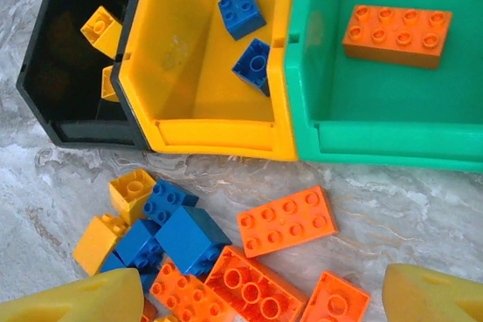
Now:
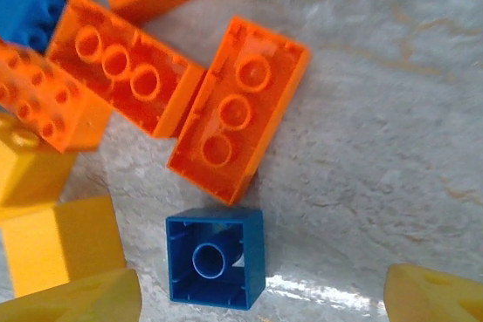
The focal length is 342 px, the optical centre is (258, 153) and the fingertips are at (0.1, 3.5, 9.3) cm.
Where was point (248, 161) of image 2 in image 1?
out of view
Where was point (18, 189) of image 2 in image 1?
out of view
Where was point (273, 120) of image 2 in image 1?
out of view
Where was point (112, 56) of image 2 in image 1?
[248, 288]
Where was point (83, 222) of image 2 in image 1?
out of view
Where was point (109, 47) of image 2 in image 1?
[247, 283]
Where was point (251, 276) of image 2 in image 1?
out of view
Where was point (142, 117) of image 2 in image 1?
out of view
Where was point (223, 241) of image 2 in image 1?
out of view
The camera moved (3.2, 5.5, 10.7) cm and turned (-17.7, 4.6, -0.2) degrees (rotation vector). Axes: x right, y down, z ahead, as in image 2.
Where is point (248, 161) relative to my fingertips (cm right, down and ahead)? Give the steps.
In image 1: out of view, so can't triangulate
Estimated depth ≈ 12.9 cm
Right of the camera = (x - centre x) × depth / focal length = (248 - 258) × 12.9 / 342 = -0.4 cm
Down from the camera = (y - centre y) × depth / focal length = (161 - 153) × 12.9 / 342 = 0.3 cm
From the fingertips = (right, down, depth) - fingertips = (-0.4, 0.3, 12.9) - (0.1, 3.5, 9.3) = (-0.5, -3.2, 3.6) cm
If I closed now, would that point be between the fingertips? no
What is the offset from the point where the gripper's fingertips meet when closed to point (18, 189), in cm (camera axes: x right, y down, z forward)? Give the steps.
In image 1: out of view, so can't triangulate
Estimated depth ≈ 14.6 cm
Right of the camera ≈ -10.4 cm
Down from the camera ≈ 1.6 cm
From the fingertips = (right, down, depth) - fingertips = (-10.4, 1.6, 14.6) - (0.1, 3.5, 9.3) = (-10.5, -1.9, 5.3) cm
If I closed now, would that point be between the fingertips? no
